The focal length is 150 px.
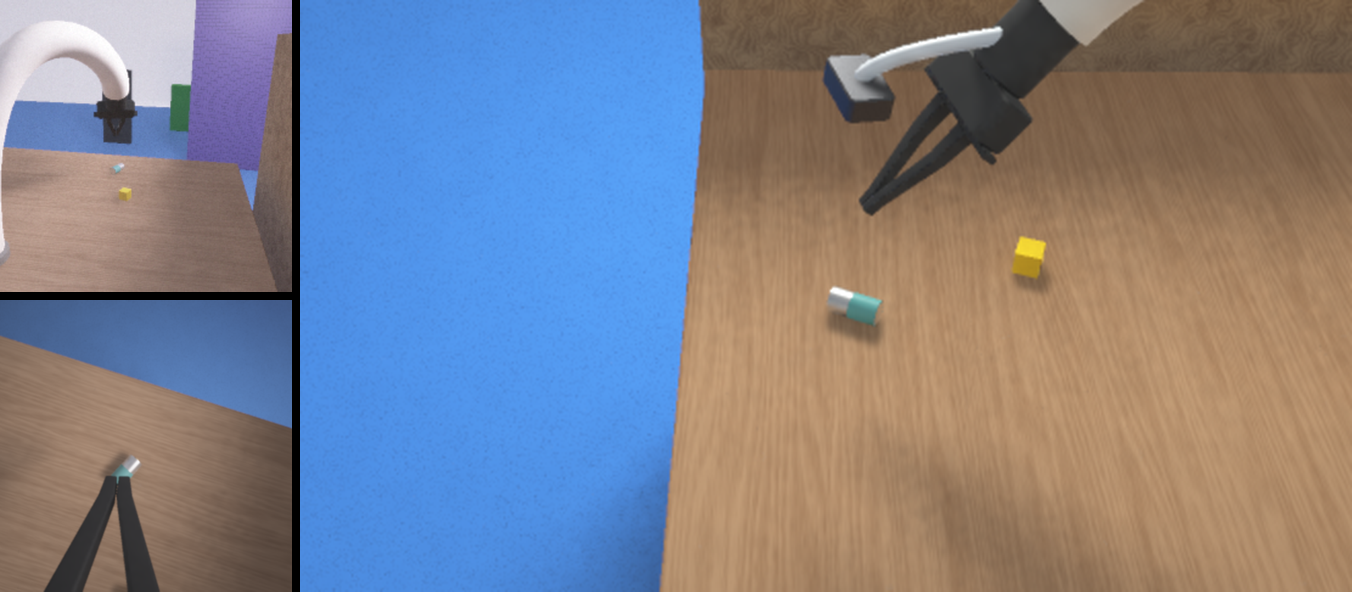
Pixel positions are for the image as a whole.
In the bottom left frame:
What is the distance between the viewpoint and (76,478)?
9.15 inches

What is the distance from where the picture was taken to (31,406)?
0.239 meters

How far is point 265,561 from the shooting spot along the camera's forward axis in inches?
9.95

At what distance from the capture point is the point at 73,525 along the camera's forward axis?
0.729 feet

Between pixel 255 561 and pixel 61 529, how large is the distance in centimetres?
31.6

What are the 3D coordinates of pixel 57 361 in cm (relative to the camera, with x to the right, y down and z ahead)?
(-16.7, -15.7, 25.5)

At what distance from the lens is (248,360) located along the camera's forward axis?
1.142m

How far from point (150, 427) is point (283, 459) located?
9.57 inches

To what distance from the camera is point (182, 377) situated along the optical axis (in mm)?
1060

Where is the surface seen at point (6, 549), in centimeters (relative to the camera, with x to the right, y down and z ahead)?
(-21.7, 16.0, 20.5)

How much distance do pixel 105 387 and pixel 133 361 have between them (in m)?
0.921

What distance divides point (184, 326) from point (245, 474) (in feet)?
4.192

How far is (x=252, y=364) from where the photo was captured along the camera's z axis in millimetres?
1142

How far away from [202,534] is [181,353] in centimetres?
118.5

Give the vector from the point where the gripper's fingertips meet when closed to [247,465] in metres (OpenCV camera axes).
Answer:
(0.197, 0.008, 0.166)

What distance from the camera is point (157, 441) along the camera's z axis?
0.258 m

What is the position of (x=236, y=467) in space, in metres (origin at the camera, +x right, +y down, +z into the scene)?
(0.154, 0.038, 0.269)

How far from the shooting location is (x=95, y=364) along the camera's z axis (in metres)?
0.995

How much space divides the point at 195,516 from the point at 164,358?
3.648 feet
